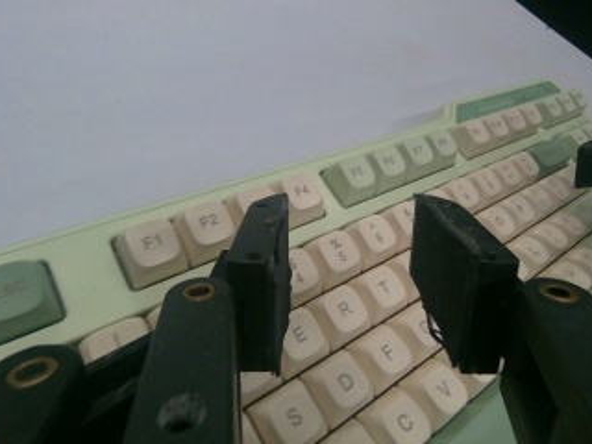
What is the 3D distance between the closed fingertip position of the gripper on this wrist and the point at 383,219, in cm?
5.1

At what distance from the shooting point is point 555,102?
24.9 cm

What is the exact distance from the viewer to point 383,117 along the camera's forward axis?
26.2 cm

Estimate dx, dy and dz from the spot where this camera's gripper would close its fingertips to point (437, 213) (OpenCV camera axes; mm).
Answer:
(19, -4, -20)

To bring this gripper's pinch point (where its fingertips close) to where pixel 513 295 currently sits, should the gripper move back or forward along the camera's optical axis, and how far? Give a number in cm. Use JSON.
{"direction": "back", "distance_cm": 3.9}

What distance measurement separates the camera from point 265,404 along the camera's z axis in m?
0.112

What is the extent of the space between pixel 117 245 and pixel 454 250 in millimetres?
100

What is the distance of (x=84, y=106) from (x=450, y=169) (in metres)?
0.185

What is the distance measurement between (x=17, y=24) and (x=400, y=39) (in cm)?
26.8

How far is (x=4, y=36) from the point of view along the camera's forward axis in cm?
21.7

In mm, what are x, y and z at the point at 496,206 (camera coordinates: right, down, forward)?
(96, -7, 188)

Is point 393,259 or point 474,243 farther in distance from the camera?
point 393,259

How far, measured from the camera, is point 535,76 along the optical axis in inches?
14.22

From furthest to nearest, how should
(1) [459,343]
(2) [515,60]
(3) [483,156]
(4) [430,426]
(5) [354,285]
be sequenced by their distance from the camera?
(2) [515,60]
(3) [483,156]
(5) [354,285]
(4) [430,426]
(1) [459,343]

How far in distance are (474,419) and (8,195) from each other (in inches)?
7.56

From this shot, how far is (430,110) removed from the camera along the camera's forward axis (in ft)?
0.920

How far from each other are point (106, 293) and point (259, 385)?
53 mm

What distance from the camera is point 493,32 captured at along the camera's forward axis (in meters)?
0.394

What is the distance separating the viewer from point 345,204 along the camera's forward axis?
0.541 feet

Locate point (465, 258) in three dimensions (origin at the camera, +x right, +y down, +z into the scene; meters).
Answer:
(0.033, 0.007, 0.077)

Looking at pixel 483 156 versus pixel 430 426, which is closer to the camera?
pixel 430 426

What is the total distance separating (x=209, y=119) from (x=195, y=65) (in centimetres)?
4.7

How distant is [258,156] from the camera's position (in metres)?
0.212

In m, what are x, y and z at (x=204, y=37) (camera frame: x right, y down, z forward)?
(-0.059, -0.119, 0.262)

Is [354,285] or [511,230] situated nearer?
[354,285]

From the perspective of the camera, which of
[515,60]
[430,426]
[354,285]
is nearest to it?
[430,426]

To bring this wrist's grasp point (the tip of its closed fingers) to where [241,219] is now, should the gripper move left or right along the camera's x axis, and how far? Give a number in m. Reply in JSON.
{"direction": "left", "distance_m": 0.033}
